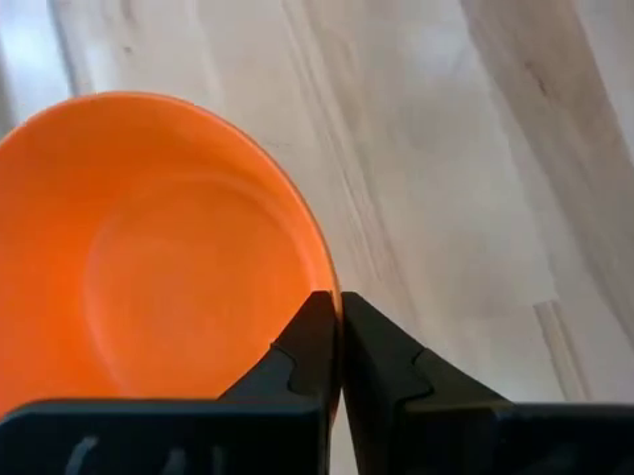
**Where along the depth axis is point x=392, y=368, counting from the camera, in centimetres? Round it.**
7 centimetres

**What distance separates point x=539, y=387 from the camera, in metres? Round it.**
0.19 metres

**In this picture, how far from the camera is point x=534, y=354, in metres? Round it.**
0.19 metres

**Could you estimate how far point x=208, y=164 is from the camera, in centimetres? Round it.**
13 centimetres

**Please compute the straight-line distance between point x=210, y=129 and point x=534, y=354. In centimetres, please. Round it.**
17 centimetres

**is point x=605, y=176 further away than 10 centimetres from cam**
yep

